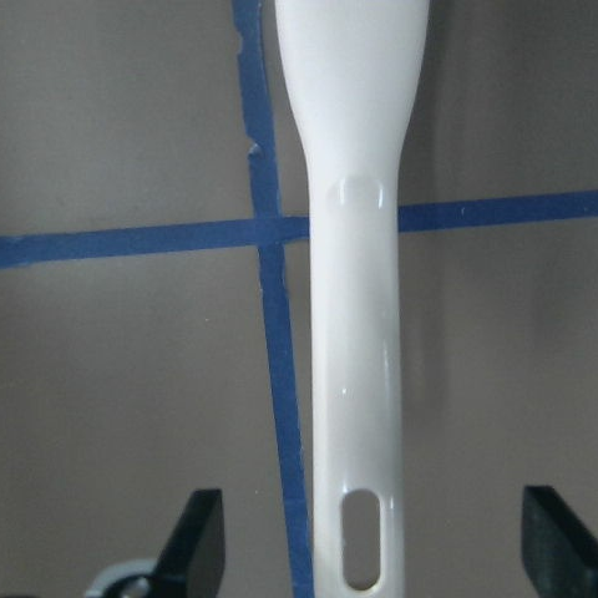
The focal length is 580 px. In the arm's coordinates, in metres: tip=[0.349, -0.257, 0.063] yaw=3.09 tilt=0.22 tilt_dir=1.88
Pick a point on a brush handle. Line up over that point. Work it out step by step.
Brush handle: pixel (356, 375)
Where the gripper would land: (371, 511)
Error right in the picture ≈ -0.004 m
Error up in the picture ≈ 0.042 m
Picture right, in the arm's axes = (cos(yaw), sin(yaw)) = (cos(3.09), sin(3.09)) = (-0.999, 0.052)
Picture up, in the arm's axes = (-sin(yaw), cos(yaw)) = (-0.052, -0.999)
Move = error right * picture right + error up * picture up = -0.004 * (-0.999, 0.052) + 0.042 * (-0.052, -0.999) = (0.002, -0.042) m
New position = tip + move = (0.349, -0.257) + (0.002, -0.042) = (0.351, -0.299) m
Length of the move = sqrt(0.002^2 + (-0.042)^2) = 0.042 m
Lined up to begin with (within 0.02 m)? 0.042 >= 0.02, so no
